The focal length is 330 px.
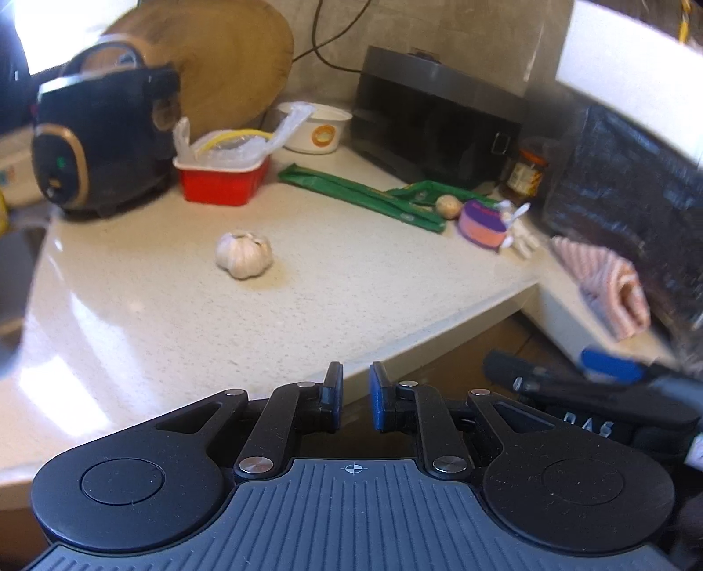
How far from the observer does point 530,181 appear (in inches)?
21.90

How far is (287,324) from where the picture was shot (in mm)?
262

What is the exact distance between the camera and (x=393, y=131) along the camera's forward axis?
51.6cm

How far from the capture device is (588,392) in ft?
0.359

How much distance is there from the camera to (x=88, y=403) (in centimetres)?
16.5

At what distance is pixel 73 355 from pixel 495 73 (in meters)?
0.895

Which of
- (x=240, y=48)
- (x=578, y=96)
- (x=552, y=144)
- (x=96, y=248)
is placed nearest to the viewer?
(x=96, y=248)

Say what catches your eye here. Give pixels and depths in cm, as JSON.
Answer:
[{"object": "black appliance", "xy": [101, 136], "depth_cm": 24.1}, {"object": "red tray", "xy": [222, 180], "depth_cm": 35.9}, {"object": "white paper bowl", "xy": [319, 128], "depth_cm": 53.4}, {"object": "garlic bulb", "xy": [244, 255], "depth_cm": 27.6}]

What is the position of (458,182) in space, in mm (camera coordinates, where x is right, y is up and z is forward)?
(183, 182, 511)

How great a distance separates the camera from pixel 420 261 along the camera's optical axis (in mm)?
368

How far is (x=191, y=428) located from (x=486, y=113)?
0.540 meters

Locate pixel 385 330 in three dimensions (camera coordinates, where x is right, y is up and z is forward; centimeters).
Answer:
(3.1, -3.5, 27.8)

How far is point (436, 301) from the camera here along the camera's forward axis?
0.320m

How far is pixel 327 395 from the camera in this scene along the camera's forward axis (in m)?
0.104

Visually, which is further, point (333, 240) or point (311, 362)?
point (333, 240)

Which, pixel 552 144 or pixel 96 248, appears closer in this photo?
pixel 96 248

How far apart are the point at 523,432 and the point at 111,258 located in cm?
36.8

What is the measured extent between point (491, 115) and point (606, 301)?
0.331m
